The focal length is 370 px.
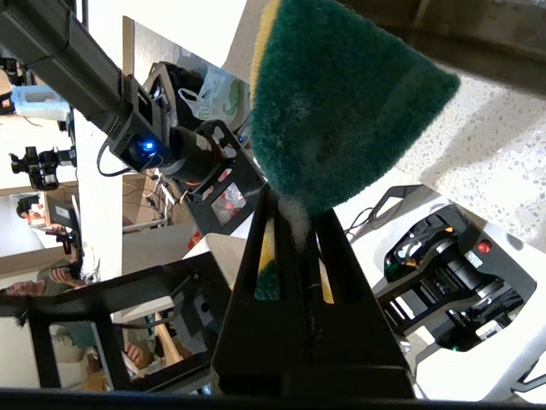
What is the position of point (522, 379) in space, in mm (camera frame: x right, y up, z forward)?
(603, -423, 908)

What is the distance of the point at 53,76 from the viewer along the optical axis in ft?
1.213

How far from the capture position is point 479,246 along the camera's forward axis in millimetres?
911

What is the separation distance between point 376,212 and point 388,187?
8.5 centimetres

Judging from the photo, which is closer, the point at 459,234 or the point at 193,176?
the point at 193,176

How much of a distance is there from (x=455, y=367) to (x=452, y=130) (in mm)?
915

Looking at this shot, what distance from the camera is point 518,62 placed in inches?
16.74

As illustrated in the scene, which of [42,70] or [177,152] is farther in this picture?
[177,152]

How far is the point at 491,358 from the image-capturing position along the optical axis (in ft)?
3.033

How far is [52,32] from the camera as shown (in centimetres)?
33.6

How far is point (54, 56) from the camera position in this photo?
1.151ft

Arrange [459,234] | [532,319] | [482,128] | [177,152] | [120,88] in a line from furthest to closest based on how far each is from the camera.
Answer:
1. [459,234]
2. [532,319]
3. [177,152]
4. [120,88]
5. [482,128]

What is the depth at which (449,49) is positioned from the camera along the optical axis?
49.2cm

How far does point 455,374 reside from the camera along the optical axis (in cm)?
100.7

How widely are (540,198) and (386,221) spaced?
84.7 cm

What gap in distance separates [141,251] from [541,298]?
1.513 meters

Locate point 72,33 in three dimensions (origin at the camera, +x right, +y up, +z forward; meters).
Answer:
(-0.203, 0.173, 0.360)

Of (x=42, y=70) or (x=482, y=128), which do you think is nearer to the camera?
(x=482, y=128)

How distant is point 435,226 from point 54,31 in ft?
3.174

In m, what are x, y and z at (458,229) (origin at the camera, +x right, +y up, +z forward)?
(0.475, -0.062, 0.962)

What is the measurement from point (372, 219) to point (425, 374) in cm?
47.3

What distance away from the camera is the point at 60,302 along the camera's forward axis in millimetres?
247

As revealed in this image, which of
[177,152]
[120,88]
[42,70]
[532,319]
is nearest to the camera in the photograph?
[42,70]
